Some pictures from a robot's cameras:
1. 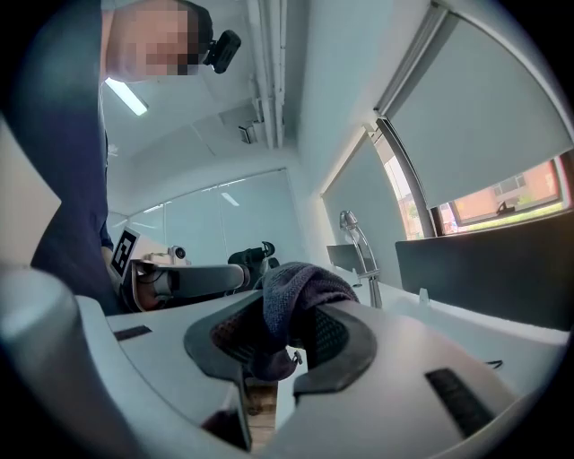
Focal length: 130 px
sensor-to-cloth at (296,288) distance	0.3 ft
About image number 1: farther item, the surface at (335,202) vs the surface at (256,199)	the surface at (256,199)
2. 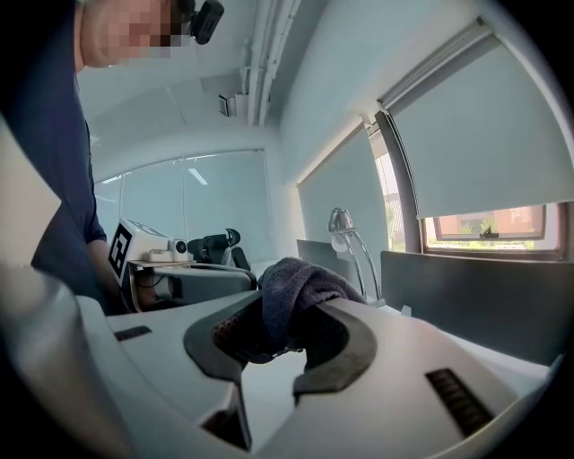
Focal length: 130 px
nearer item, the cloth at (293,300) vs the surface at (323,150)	the cloth at (293,300)
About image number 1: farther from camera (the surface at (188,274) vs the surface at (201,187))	the surface at (201,187)
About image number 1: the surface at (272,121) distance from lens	5.6 ft
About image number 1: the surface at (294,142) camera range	7.3 ft
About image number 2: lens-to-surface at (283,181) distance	6.4 ft
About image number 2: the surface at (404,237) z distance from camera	2.0 ft
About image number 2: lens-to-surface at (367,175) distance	2.3 ft
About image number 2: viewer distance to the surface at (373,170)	2.2 ft
